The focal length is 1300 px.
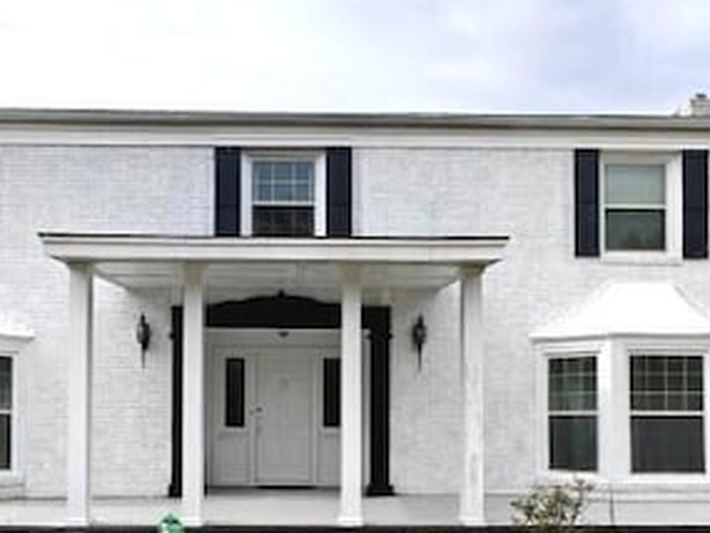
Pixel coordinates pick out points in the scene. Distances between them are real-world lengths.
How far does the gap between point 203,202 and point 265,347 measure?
6.20 feet

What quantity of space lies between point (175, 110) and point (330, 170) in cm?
192

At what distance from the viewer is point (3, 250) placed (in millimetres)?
14773

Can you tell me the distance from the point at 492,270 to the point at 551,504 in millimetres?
5112

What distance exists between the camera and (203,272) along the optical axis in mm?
12019

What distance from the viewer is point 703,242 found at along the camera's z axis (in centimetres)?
1562

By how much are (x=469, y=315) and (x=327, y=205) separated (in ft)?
11.4

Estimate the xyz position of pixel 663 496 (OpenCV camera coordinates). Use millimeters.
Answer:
(3385, 2534, 14592)

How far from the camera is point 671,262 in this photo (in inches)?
614

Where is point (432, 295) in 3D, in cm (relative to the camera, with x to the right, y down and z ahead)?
(89, 33, 1515)

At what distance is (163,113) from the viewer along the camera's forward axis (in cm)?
1484

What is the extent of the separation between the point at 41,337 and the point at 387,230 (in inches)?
165

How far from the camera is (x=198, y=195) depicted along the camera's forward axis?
15030 millimetres

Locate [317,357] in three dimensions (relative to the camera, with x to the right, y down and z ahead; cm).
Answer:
(-45, 109, 1557)

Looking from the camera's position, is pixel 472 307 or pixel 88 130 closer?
pixel 472 307

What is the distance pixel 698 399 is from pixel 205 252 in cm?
622

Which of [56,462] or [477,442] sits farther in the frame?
[56,462]

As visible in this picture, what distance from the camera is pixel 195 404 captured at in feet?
38.9

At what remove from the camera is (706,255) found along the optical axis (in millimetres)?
15626

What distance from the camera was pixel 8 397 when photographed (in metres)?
14.5

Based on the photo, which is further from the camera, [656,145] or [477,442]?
[656,145]
